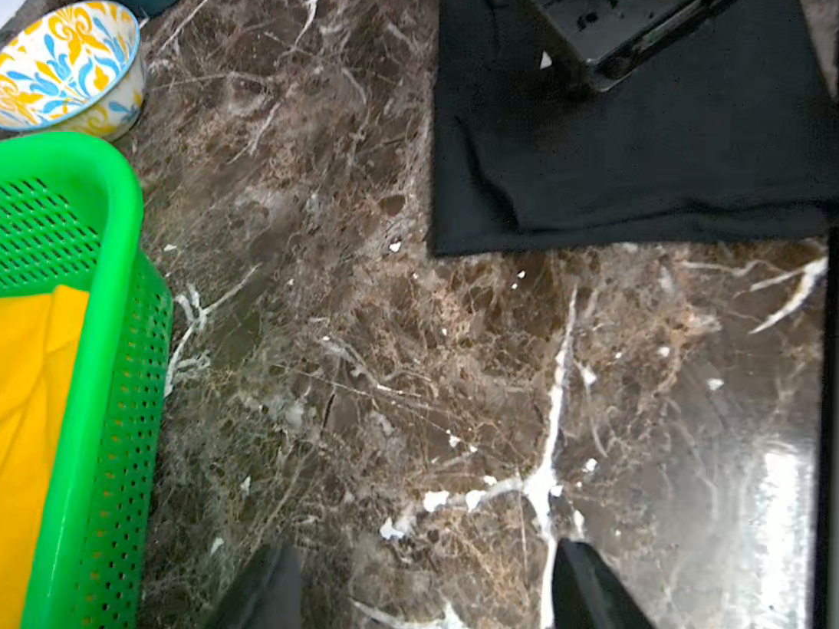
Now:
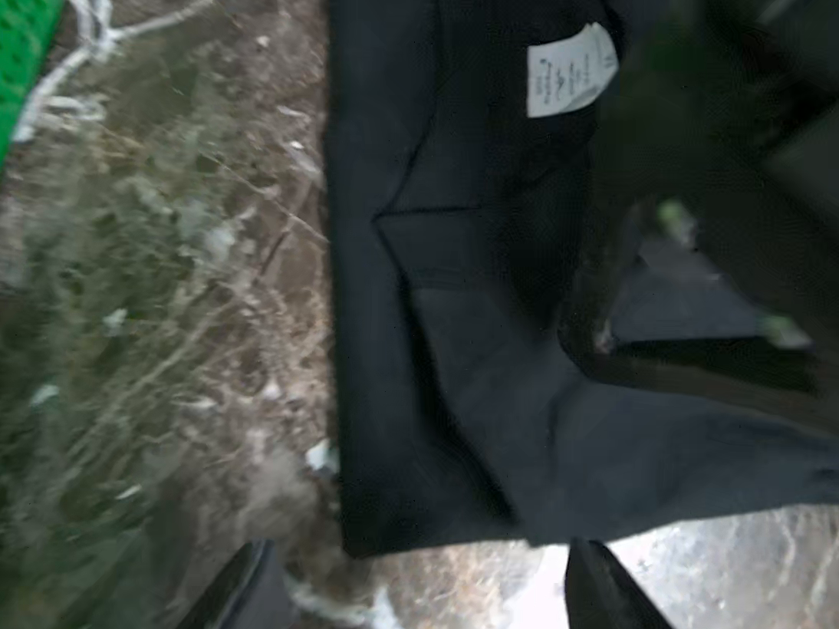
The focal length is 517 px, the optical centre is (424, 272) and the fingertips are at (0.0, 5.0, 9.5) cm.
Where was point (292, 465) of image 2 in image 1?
[372, 541]
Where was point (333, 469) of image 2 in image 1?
[398, 535]
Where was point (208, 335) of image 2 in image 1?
[302, 475]
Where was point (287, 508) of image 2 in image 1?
[376, 570]
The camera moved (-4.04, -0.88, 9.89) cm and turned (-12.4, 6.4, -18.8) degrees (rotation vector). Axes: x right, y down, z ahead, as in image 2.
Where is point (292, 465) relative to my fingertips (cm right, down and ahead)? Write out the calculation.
Same point in image 1: (372, 541)
Lens distortion: small, but non-square pixels can throw off triangulation
Depth ≈ 16.1 cm
Right of the camera ≈ -4.1 cm
Down from the camera ≈ 5.6 cm
Offset = (right, down, depth) - fingertips = (-4.1, 5.6, 16.1) - (0.0, 5.0, 9.5) = (-4.1, 0.6, 6.6) cm
Would closing now pinch that exact spot? no
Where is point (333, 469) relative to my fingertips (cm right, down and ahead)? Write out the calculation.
Same point in image 1: (398, 535)
Lens distortion: small, but non-square pixels can throw off triangulation
Depth ≈ 16.1 cm
Right of the camera ≈ -2.9 cm
Down from the camera ≈ 5.7 cm
Offset = (right, down, depth) - fingertips = (-2.9, 5.7, 16.1) - (0.0, 5.0, 9.5) = (-2.9, 0.7, 6.6) cm
Would closing now pinch that exact spot? no
